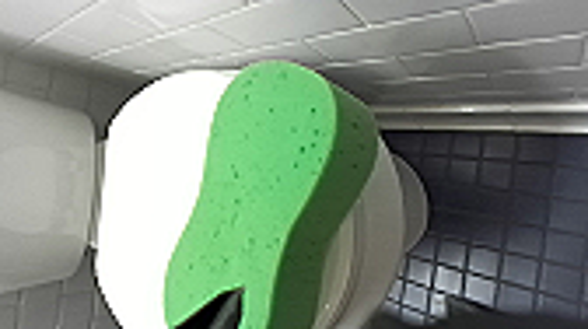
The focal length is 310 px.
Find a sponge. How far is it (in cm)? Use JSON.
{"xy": [292, 138], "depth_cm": 19.0}
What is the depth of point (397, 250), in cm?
26.3
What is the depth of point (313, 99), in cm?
18.3
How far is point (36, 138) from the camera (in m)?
0.535
